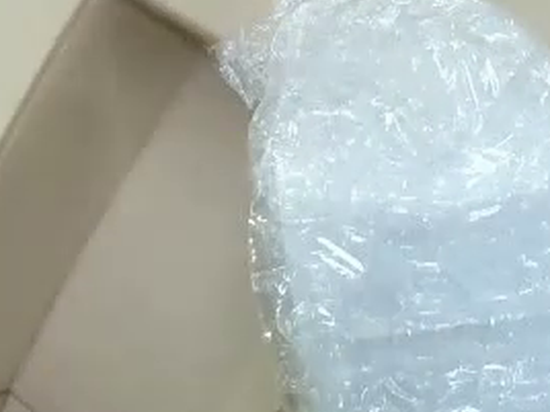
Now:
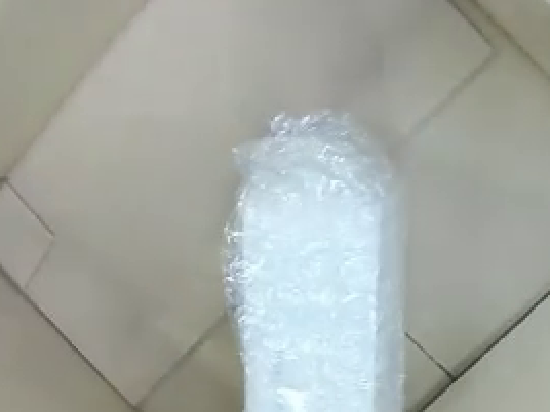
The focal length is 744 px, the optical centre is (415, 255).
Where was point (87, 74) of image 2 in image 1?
[63, 285]
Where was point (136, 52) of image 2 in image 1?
[103, 258]
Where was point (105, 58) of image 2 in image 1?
[77, 267]
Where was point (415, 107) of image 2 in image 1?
hidden
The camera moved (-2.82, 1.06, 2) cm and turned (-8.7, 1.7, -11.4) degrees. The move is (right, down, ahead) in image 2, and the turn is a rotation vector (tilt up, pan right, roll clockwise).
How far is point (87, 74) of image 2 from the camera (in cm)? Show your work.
In image 1: (63, 285)
Lens distortion: too large to triangulate
Estimated depth ≈ 30.7 cm
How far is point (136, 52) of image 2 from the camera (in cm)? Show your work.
In image 1: (103, 258)
Lens distortion: too large to triangulate
Estimated depth ≈ 30.5 cm
